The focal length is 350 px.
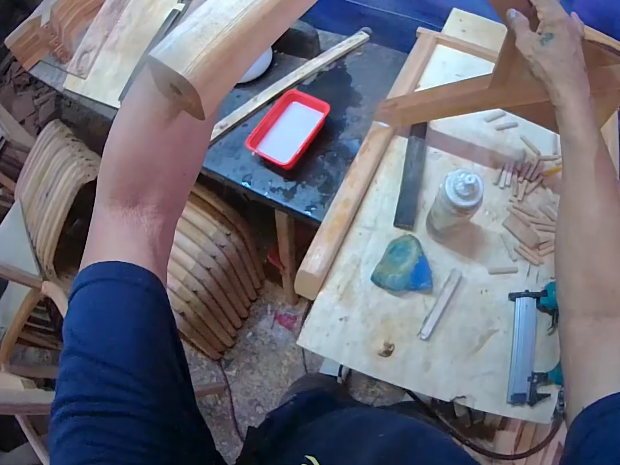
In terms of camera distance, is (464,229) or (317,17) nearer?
(464,229)

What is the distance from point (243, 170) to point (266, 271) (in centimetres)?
85.3

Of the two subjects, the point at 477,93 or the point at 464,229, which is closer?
the point at 477,93

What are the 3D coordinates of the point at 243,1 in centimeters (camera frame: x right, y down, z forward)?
(-4.5, -13.0, 17.0)

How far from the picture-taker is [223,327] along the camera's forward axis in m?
1.275

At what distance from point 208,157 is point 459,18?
2.542ft

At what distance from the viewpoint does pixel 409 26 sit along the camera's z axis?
1.077 m

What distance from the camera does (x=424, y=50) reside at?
73.6 cm

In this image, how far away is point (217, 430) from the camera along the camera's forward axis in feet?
4.397

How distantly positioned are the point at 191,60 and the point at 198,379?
1.539 m

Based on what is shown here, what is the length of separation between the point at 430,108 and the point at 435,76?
0.805ft

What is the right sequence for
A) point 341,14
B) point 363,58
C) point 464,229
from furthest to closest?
point 341,14, point 363,58, point 464,229

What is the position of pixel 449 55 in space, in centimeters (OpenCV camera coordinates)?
(33.6, -43.5, 73.8)

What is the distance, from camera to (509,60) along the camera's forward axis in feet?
1.313

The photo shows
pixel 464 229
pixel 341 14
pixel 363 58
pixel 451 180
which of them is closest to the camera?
pixel 451 180

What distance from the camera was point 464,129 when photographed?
672 mm

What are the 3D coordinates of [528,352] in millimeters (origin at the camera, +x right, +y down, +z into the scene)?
(364, 224, 502)

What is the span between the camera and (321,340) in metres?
0.592

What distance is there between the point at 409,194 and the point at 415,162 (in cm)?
6.4

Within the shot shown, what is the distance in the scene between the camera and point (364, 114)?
0.744m

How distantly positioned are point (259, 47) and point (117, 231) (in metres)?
0.158

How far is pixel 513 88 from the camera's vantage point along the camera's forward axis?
42.7cm

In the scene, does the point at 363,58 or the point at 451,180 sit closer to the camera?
the point at 451,180
